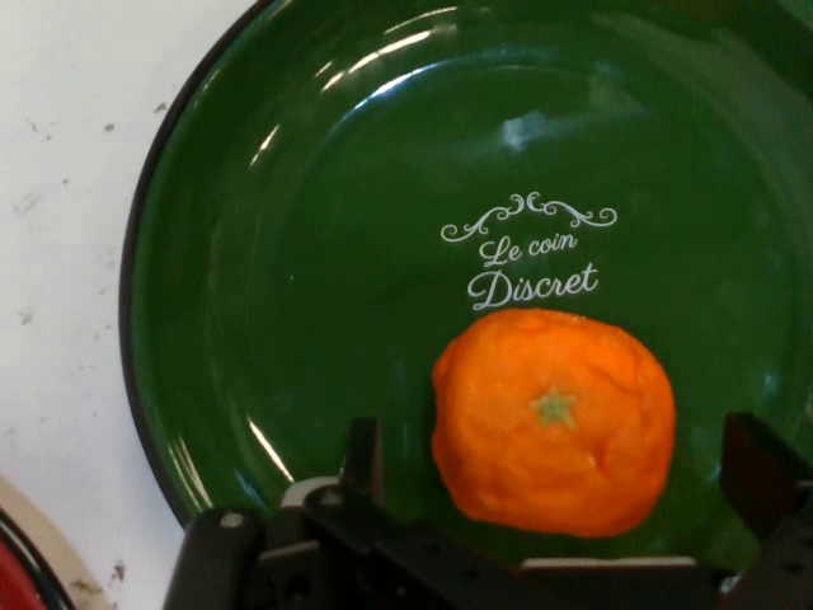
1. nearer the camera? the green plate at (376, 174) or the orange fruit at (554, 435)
orange fruit
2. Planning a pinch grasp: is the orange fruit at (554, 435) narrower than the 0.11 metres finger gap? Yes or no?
yes
